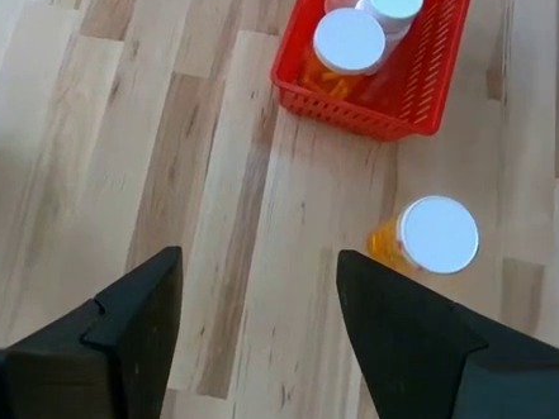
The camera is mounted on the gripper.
Relative to the jaws, the side-to-side position of the bottle near 345,56 is 2.5 in to the right.
The end effector reaches the round white cap near 393,5 with its fingertips after moving 3.7 in to the right, 3.3 in up and 7.5 in forward.
For alignment with the basket near 391,101, the direction of travel is right.
Moving straight along its axis, the tool tip reaches the level of the basket near 391,101 after 9.2 in.
In end-effector coordinates, the vertical delta from the gripper's pointing axis to the basket near 391,101 is 0.7 in up.
